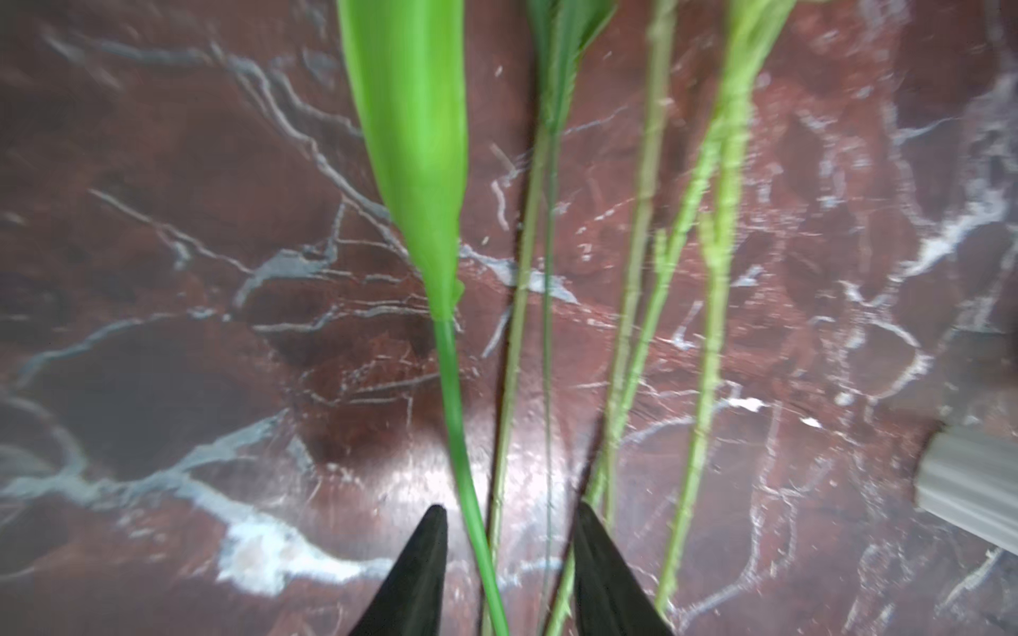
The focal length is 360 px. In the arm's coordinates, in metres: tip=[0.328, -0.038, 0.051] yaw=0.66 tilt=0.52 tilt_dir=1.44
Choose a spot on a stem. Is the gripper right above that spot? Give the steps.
Stem: at (443, 325)
Spot straight below the gripper: (475, 461)
Gap right in the image ≈ -0.013 m
Gap up in the image ≈ 0.047 m
Image right, in the arm's axes = (cos(yaw), sin(yaw)) = (cos(0.66), sin(0.66)) = (0.790, 0.613)
Image up, in the arm's axes = (-sin(yaw), cos(yaw)) = (-0.613, 0.790)
Move = gap right * image right + gap up * image up = -0.013 * (0.790, 0.613) + 0.047 * (-0.613, 0.790) = (-0.039, 0.029) m
New position = tip + move = (0.328, -0.038) + (-0.039, 0.029) = (0.289, -0.009) m
Distance to move = sqrt((-0.039)^2 + 0.029^2) = 0.049 m
Lined up (within 0.02 m)? 0.049 >= 0.02, so no
